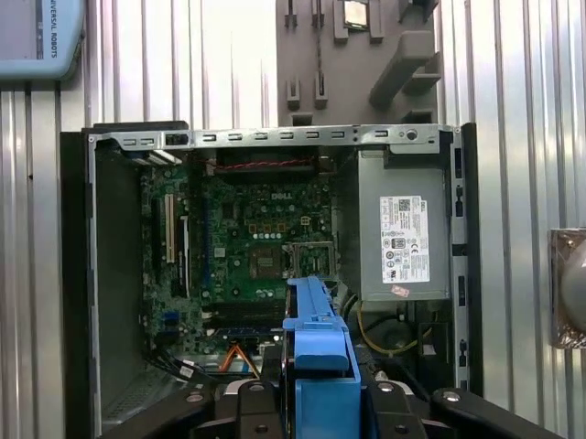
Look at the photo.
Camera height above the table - 0.484 meters
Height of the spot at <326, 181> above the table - 0.018 meters
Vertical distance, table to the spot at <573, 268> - 0.023 meters
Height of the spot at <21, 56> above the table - 0.029 meters
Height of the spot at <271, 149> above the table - 0.167 meters
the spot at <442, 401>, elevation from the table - 0.378 meters
